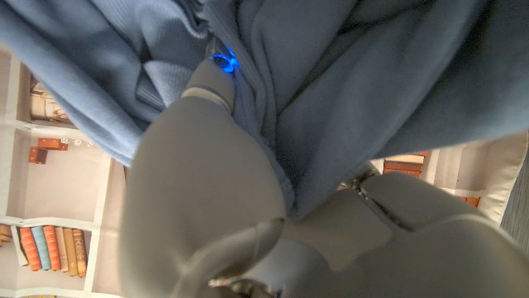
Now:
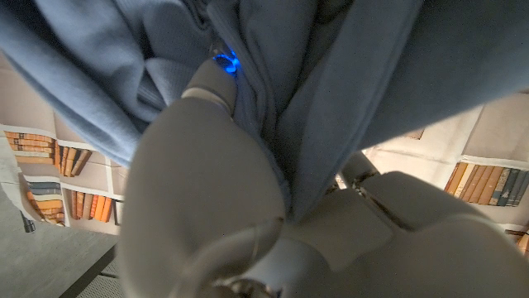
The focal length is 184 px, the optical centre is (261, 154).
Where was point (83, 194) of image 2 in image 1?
out of view
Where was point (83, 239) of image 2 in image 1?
out of view
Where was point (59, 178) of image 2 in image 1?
out of view
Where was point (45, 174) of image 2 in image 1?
out of view
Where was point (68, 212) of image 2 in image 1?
out of view
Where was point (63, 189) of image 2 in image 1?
out of view
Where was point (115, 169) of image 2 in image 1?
out of view
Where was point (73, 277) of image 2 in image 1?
out of view
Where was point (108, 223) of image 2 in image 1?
out of view
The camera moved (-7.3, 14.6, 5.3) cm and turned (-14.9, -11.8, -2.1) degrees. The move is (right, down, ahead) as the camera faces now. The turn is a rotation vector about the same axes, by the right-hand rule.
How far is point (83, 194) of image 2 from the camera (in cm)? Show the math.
In image 1: out of view, so can't triangulate
Estimated depth ~ 59.7 cm
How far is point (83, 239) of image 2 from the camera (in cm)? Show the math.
In image 1: out of view, so can't triangulate
Estimated depth ~ 115.9 cm
